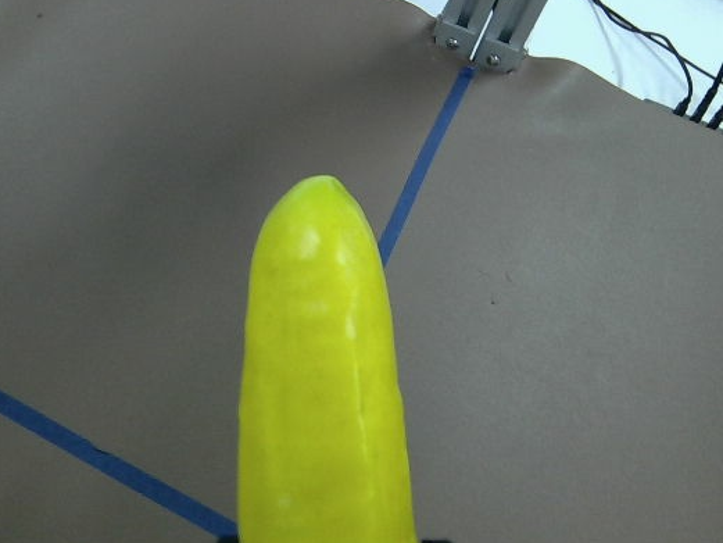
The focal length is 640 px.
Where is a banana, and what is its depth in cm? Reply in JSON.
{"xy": [324, 456], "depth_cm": 13.6}
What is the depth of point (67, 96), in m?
0.453
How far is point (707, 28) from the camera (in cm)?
69.0
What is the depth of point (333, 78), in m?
0.477
